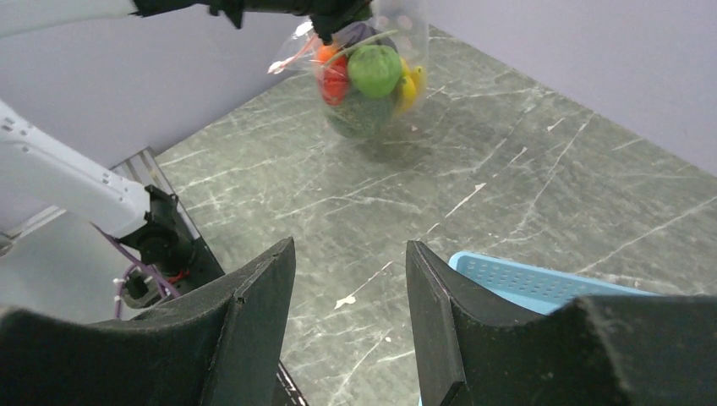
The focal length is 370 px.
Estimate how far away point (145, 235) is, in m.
0.499
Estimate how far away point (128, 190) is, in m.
0.473
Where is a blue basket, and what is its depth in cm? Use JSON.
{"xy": [539, 288], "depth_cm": 48.6}
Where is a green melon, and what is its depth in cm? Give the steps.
Position in the image: (374, 61)
Edge pixels: (347, 71), (401, 71)
Span in pixels = 401 - 347 = 54 px
True span ~ 7.8 cm
Distance = focal length * true span / span in pixels = 370 * 7.8 / 54 = 53.4 cm
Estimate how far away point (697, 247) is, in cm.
53.2
